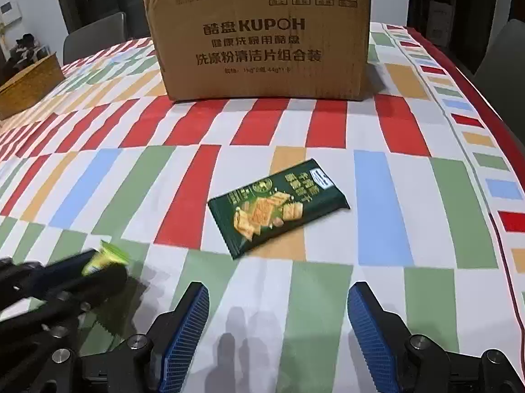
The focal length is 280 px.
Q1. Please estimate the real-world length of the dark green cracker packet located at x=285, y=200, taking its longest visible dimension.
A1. ~0.083 meters

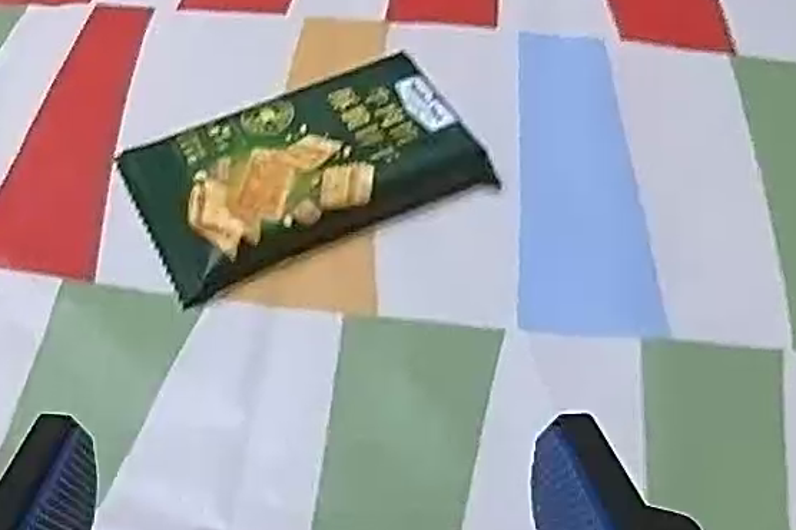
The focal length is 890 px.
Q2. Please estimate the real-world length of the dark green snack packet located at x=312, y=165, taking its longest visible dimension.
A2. ~0.083 meters

